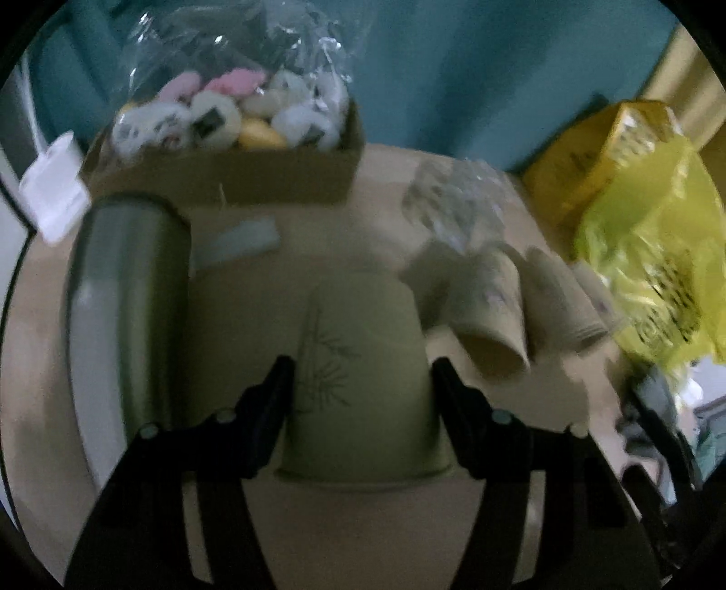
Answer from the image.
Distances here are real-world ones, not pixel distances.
- What's the straight distance from the spot at pixel column 228, row 316 over to the spot at pixel column 275, row 167? Reply in plain English.
- The estimated distance from the spot at pixel column 275, row 167 to the spot at pixel column 228, row 316 is 114 millimeters.
- What's the straight distance from the spot at pixel column 338, row 233 over to the spot at pixel column 462, row 86? Reply in plain English.
- The estimated distance from the spot at pixel column 462, row 86 to the spot at pixel column 338, row 233 is 233 millimeters.
- What's the straight distance from the spot at pixel column 497, row 92 over to the spot at pixel column 289, row 476? Reply in plain English.
- The estimated distance from the spot at pixel column 289, row 476 to the spot at pixel column 497, row 92 is 377 millimeters.
- Which sits closer to the camera, the spot at pixel column 334, row 345 or the spot at pixel column 275, row 167, in this frame? Reply in plain English.
- In this photo, of the spot at pixel column 334, row 345 and the spot at pixel column 275, row 167, the one closer to the camera is the spot at pixel column 334, row 345.
- The spot at pixel column 497, row 92: more than 500 millimeters from the lens or not?
- no
- Guess how far the spot at pixel column 338, row 233 is from the lens. Reply in plain English.
- The depth at the spot at pixel column 338, row 233 is 229 millimeters.
